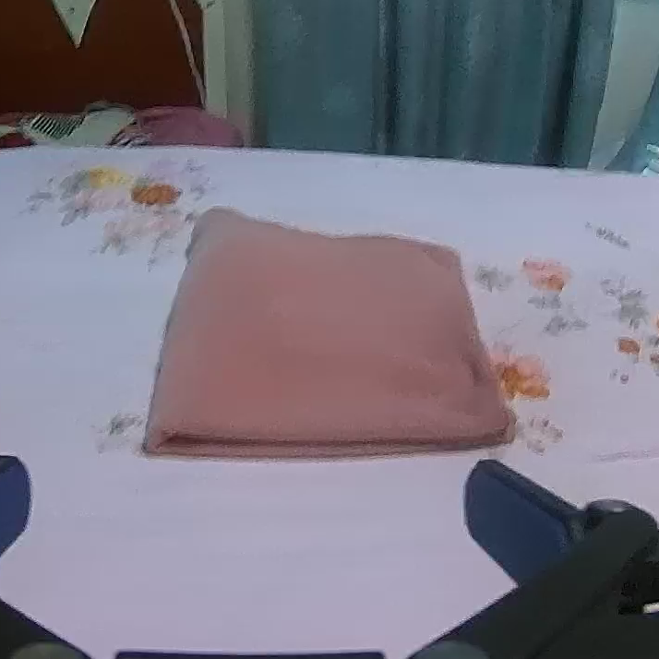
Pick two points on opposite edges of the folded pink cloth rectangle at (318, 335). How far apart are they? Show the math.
True span ≈ 23.4 cm
Opposite edges: (164, 331), (482, 341)
Apparent span = √((482 - 164)² + (341 - 331)²) = 318 px
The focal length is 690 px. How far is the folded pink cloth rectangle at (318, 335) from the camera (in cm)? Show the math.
Depth = focal length · true span / apparent span = 690 · 23.4 / 318 = 50.8 cm
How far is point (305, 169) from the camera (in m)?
0.806
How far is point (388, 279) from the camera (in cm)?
57.0
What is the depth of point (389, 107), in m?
1.599
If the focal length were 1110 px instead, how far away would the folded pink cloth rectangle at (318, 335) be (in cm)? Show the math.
Depth = focal length · true span / apparent span = 1110 · 23.4 / 318 = 81.7 cm
